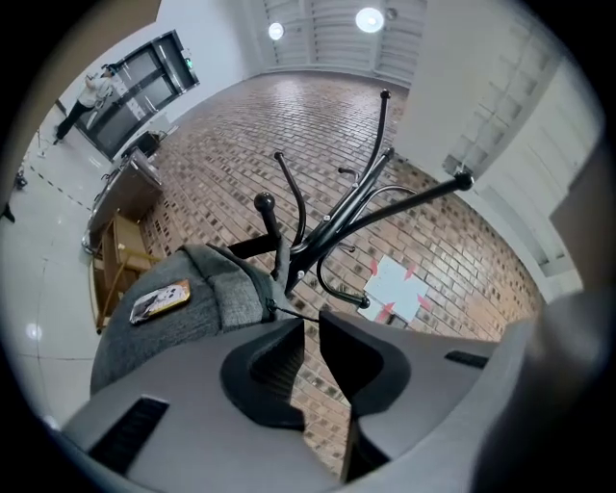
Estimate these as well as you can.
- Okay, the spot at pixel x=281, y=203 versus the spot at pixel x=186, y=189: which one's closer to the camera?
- The spot at pixel x=281, y=203
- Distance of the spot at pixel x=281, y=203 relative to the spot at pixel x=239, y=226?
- 293 millimeters
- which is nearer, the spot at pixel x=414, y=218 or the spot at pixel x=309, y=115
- The spot at pixel x=414, y=218
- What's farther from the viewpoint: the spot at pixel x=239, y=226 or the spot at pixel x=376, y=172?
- The spot at pixel x=239, y=226
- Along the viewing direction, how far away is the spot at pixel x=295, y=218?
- 807 millimeters
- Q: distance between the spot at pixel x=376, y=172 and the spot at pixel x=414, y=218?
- 636 millimeters
